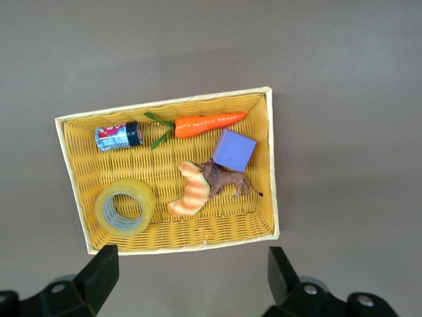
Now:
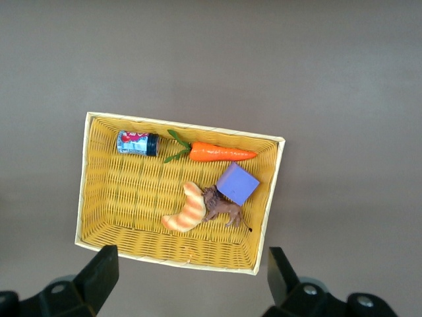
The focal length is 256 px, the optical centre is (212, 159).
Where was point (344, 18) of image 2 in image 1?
out of view
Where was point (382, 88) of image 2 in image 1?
[391, 49]
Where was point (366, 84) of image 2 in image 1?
[373, 46]
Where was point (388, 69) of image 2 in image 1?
[397, 27]
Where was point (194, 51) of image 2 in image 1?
[179, 20]
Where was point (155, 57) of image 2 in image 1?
[137, 29]
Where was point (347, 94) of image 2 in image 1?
[352, 58]
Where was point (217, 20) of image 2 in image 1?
out of view
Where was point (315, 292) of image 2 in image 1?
on the gripper
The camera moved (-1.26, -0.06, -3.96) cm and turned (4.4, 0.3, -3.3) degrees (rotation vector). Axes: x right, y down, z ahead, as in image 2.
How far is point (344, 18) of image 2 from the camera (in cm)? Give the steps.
In image 1: out of view, so can't triangulate
Depth by eye ≈ 53.0 cm
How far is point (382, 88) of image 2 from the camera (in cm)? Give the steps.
In image 1: (391, 49)
Lens distortion: small
Corrected for the turn = (391, 49) rotated by (-4.4, -0.3, 3.3) degrees = (389, 82)
Disparity in x = 389 - 382 = 7 px, too small to triangulate
Depth by eye ≈ 54.6 cm
